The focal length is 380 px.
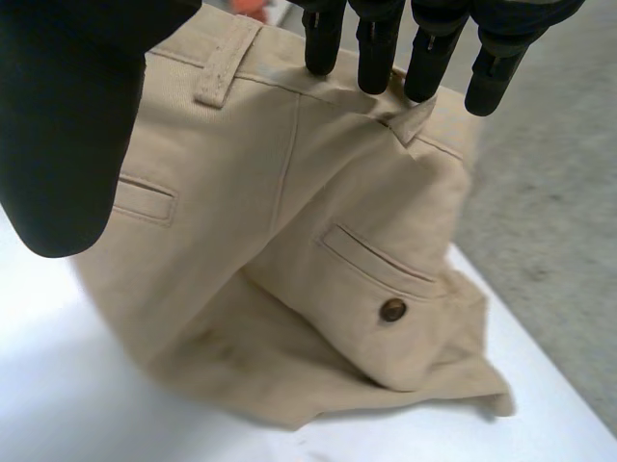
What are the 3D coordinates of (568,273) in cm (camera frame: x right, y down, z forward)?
(39.9, 7.0, 57.0)

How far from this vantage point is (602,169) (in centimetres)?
53.9

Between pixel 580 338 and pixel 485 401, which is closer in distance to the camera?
pixel 485 401

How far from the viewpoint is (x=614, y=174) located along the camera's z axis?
1.742 ft

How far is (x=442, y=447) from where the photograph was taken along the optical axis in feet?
0.980

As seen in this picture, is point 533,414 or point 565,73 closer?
point 533,414

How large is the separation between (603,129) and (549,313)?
0.927ft

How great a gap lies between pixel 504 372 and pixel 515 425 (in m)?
0.079

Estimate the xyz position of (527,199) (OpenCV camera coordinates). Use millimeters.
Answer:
(355, -45, 601)

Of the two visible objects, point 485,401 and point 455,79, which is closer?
point 485,401

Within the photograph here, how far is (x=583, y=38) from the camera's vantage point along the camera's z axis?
0.549m

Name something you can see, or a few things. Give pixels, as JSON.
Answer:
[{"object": "buttoned back pocket", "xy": [389, 307]}, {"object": "trousers", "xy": [288, 251]}]

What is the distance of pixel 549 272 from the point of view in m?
0.585

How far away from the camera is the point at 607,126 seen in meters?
0.534

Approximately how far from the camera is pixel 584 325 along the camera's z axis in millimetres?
559

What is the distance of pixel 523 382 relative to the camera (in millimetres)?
467

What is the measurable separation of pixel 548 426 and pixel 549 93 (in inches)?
18.44

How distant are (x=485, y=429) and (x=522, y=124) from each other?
1.544ft
